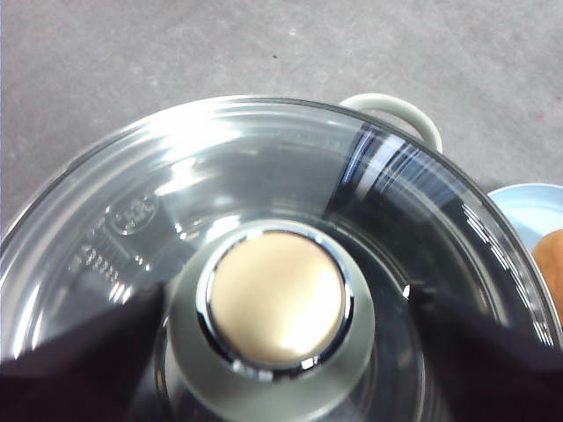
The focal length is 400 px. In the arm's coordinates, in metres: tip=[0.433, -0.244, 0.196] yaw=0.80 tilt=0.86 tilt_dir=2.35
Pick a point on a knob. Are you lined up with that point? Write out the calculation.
Knob: at (275, 301)
Spot straight below the gripper: (287, 292)
Offset right in the picture ≈ -0.004 m
Offset up in the picture ≈ -0.007 m
Picture right, in the arm's axes = (cos(yaw), sin(yaw)) = (cos(0.80), sin(0.80)) = (0.697, 0.717)
Picture up, in the arm's axes = (-sin(yaw), cos(yaw)) = (-0.717, 0.697)
Move = offset right * picture right + offset up * picture up = -0.004 * (0.697, 0.717) + (-0.007) * (-0.717, 0.697) = (0.002, -0.008) m
New position = tip + move = (0.433, -0.244) + (0.002, -0.008) = (0.435, -0.252) m
Distance to move = sqrt(0.002^2 + (-0.008)^2) = 0.008 m
Lined up (within 0.02 m)? 0.008 < 0.02, so yes
